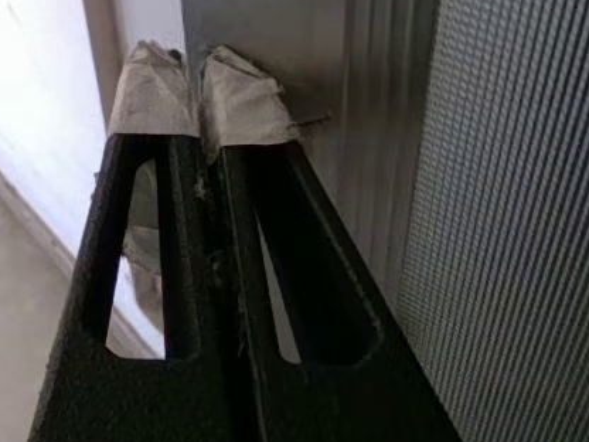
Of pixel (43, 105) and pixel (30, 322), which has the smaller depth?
Pixel (43, 105)
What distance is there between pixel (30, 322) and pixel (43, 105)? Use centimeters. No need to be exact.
Approximately 52 centimetres
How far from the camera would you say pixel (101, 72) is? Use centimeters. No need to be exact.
Approximately 106 centimetres
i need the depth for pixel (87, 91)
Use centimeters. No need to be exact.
Approximately 111 centimetres
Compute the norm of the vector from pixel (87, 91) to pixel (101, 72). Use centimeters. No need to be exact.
Approximately 6 centimetres
